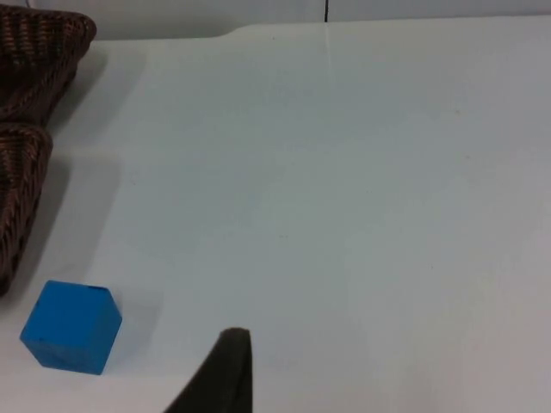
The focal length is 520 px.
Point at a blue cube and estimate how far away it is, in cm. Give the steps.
Location: (73, 323)
Edges: (55, 368), (87, 286)
Apparent span = sqrt((87 - 55)^2 + (368 - 286)^2) = 88 px
Actual span: about 6.7 cm
Depth = focal length * actual span / apparent span = 520 * 6.7 / 88 = 39.6 cm
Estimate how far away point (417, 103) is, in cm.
60.8
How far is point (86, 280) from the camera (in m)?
0.46
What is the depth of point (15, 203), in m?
0.43
